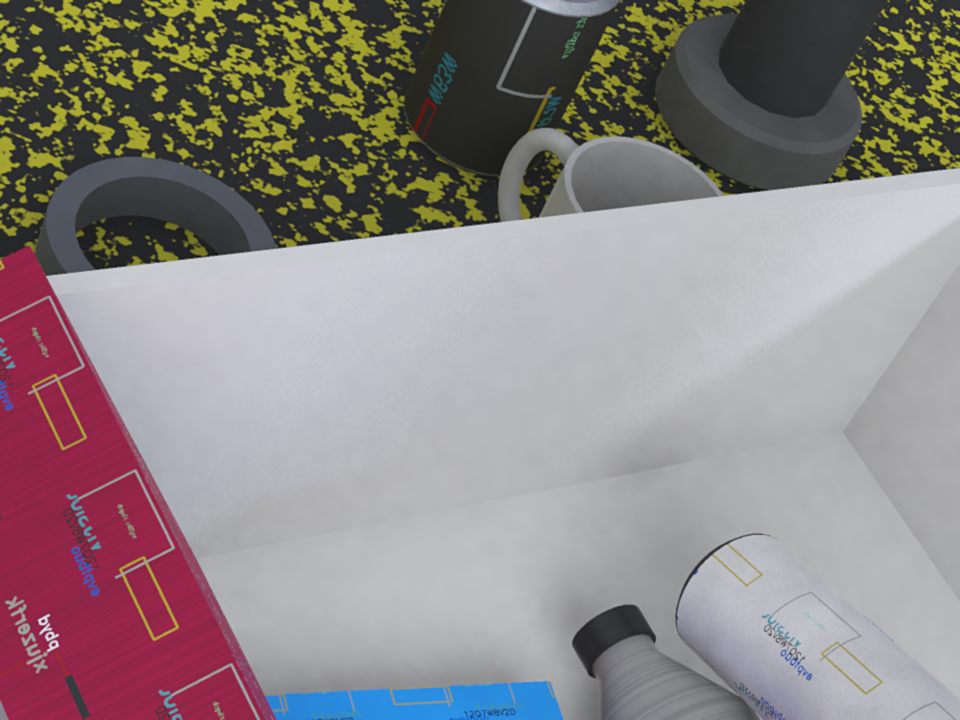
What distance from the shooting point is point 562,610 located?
93.6 cm

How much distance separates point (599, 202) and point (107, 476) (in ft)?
1.497

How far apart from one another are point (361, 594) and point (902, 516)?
276mm

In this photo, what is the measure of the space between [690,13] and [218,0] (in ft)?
0.916

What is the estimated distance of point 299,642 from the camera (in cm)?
87.9

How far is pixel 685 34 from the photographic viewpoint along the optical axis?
1.190 metres

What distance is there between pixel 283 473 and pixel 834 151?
42.1cm

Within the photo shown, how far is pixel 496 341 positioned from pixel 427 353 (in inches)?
1.20

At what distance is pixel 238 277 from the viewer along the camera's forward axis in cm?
76.2

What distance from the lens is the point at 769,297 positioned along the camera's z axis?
93.8 centimetres

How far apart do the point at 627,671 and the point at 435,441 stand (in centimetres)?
11.9

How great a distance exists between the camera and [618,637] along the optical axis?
875 mm

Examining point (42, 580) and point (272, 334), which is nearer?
point (42, 580)

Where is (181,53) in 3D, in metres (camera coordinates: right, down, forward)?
(-0.142, -0.146, 1.095)

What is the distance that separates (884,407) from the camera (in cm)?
104.4

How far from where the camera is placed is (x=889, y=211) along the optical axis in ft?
3.048

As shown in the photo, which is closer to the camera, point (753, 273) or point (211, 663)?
point (211, 663)

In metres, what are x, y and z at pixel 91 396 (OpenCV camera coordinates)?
(-0.106, 0.010, 0.626)

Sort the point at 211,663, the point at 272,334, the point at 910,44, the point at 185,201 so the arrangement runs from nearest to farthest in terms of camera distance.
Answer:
the point at 211,663 → the point at 272,334 → the point at 185,201 → the point at 910,44

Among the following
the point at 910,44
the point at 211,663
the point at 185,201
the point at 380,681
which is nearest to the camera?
the point at 211,663

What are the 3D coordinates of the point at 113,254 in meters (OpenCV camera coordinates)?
(-0.157, -0.045, 0.989)

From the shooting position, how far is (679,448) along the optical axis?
3.301 ft
